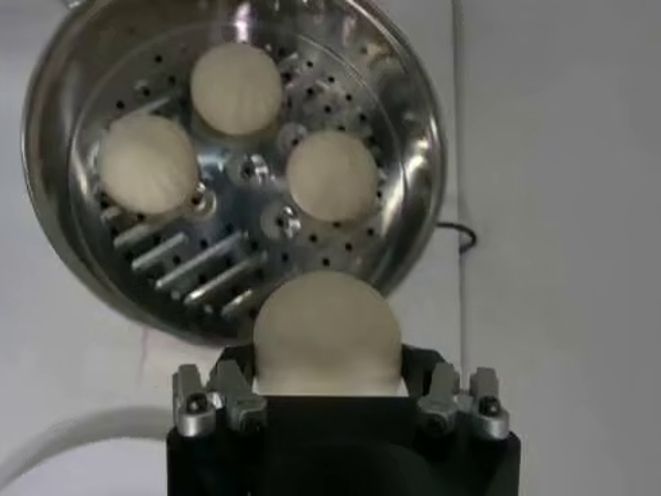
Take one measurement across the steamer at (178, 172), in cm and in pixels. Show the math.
Real size ~ 28.8 cm
Edges: (26, 172), (445, 172)
Apparent size = 445 - 26 = 419 px
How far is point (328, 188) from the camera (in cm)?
35.8
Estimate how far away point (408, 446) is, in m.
0.14
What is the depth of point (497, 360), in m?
0.55
